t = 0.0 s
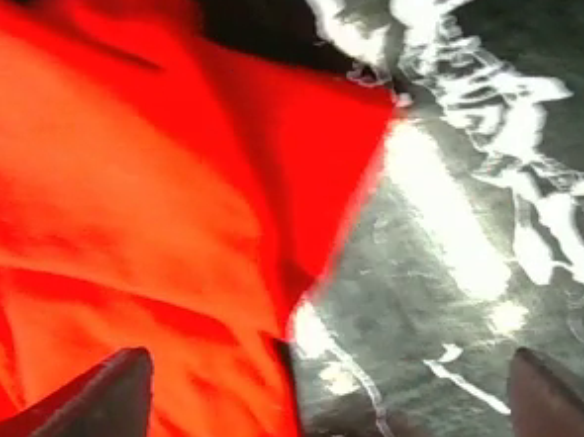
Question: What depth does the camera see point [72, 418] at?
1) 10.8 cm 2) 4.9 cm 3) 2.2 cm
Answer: 1

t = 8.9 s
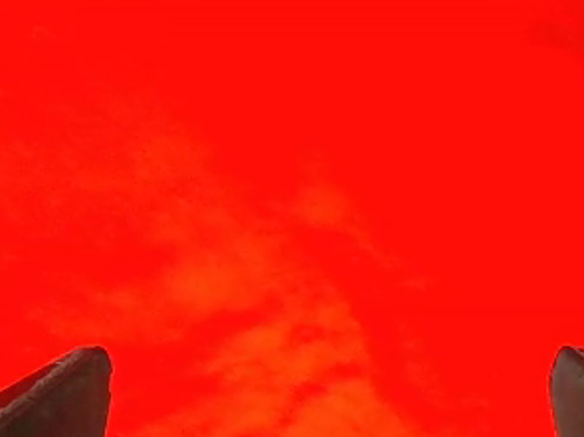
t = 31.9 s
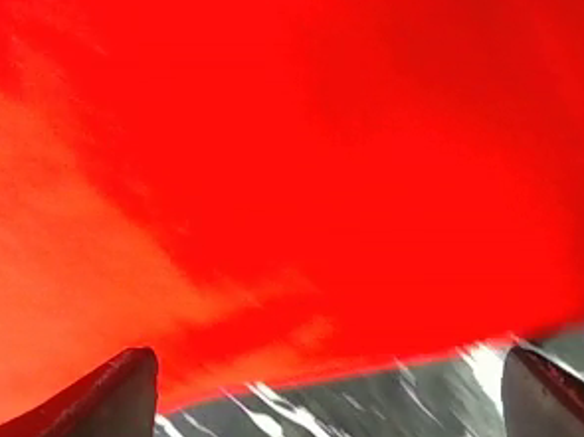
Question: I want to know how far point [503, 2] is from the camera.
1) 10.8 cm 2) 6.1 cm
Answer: 1

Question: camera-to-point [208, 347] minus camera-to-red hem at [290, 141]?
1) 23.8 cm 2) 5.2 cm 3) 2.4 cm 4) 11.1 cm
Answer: 2

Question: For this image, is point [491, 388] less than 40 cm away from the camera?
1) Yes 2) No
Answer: 1

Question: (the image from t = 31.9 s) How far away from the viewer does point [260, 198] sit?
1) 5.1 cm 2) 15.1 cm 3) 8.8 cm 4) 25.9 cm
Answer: 2

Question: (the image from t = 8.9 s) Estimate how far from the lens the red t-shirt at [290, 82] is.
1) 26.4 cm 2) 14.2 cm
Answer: 1

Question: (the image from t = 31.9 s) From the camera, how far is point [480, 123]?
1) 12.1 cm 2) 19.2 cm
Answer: 1

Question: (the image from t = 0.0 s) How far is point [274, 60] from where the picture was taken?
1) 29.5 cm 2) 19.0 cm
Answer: 2

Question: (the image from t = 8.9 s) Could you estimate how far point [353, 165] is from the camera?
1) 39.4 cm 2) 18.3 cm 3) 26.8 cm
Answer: 3

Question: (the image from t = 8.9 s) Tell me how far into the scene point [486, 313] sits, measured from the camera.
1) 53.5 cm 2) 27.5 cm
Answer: 2

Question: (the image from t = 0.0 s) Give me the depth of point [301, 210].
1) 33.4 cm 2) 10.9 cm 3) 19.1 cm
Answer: 3

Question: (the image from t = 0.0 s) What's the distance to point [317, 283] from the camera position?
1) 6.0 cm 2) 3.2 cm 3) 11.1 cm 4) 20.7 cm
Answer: 4

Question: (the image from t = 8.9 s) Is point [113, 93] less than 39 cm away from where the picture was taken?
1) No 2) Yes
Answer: 2

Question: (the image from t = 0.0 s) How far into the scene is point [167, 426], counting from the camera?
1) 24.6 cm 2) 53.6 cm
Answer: 1

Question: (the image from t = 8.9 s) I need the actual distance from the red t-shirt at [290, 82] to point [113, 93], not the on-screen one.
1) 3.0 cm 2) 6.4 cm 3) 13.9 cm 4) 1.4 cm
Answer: 2

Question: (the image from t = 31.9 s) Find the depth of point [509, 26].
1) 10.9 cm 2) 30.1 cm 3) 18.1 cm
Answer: 1

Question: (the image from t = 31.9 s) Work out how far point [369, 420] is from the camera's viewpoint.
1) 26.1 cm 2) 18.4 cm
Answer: 2

